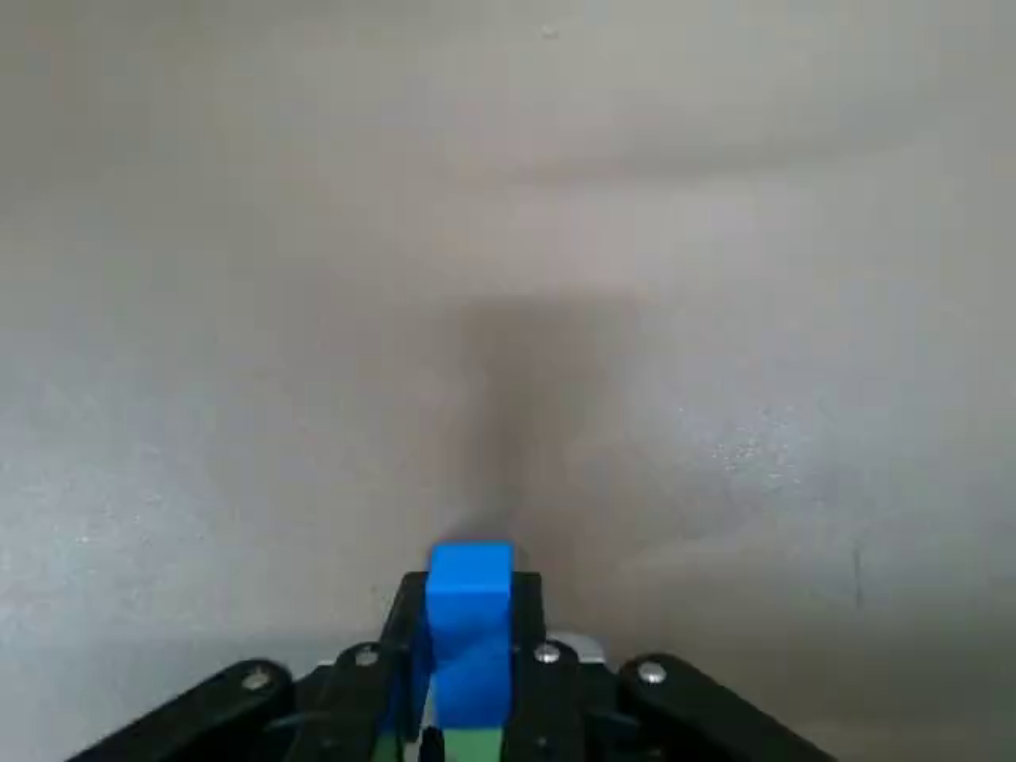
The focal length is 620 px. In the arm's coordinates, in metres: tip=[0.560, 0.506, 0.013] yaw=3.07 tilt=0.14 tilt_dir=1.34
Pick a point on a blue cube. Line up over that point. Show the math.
Blue cube: pixel (470, 589)
Spot straight below the gripper: (476, 598)
Gap right in the image ~ 0.001 m
Gap up in the image ~ 0.015 m
Image right, in the arm's axes = (cos(yaw), sin(yaw)) = (cos(3.07), sin(3.07)) = (-0.997, 0.072)
Image up, in the arm's axes = (-sin(yaw), cos(yaw)) = (-0.072, -0.997)
Move = gap right * image right + gap up * image up = 0.001 * (-0.997, 0.072) + 0.015 * (-0.072, -0.997) = (-0.002, -0.015) m
Goal = tip + move = (0.560, 0.506) + (-0.002, -0.015) = (0.558, 0.491) m
Distance to move = sqrt((-0.002)**2 + (-0.015)**2) = 0.015 m
Already lined up (within 0.02 m)? 0.015 < 0.02, so yes
